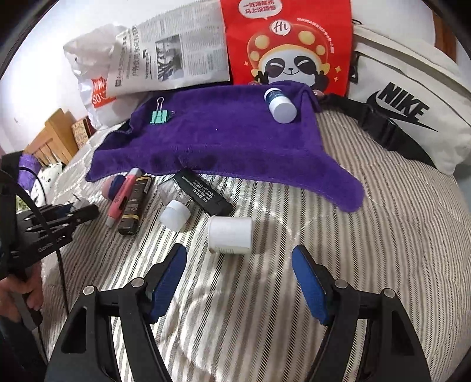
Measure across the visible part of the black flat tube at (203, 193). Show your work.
Physical size: about 2.2 cm
Opposite edges: (196, 203), (211, 186)
Size in the image = sqrt((211 - 196)^2 + (203 - 186)^2) = 23 px
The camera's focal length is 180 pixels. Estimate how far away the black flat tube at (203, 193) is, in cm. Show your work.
Distance = focal length * physical size / size in the image = 180 * 2.2 / 23 = 17.2 cm
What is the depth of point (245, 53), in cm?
24.9
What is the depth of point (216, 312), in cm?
11.2
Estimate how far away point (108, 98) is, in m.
0.290
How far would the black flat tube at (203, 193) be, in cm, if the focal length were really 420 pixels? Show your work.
Distance = focal length * physical size / size in the image = 420 * 2.2 / 23 = 40.2 cm
